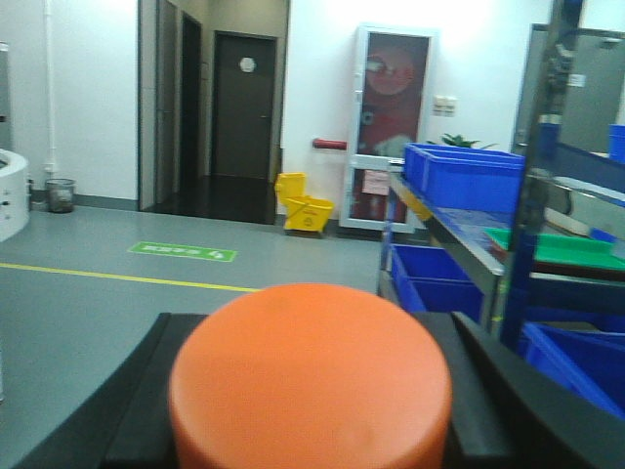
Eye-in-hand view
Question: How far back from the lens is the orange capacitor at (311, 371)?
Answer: Approximately 7.8 cm.

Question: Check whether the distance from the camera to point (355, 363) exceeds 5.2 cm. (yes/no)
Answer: Yes.

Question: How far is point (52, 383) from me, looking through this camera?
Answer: Approximately 198.8 cm.

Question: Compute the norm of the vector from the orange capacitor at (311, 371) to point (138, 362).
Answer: Approximately 3.7 cm.

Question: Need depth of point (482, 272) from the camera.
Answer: Approximately 102.4 cm.

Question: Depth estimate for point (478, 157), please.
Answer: Approximately 211.9 cm.

